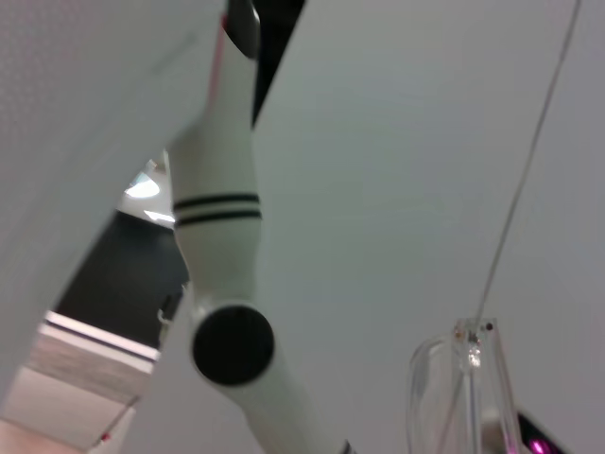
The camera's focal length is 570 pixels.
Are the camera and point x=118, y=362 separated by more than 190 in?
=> Nope
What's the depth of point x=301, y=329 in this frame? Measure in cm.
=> 71.2 cm
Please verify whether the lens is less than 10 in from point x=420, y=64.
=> Nope
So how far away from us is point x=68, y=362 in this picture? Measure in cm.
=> 313.5 cm
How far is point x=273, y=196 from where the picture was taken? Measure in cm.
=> 74.7 cm
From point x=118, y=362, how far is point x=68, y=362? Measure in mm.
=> 308 mm
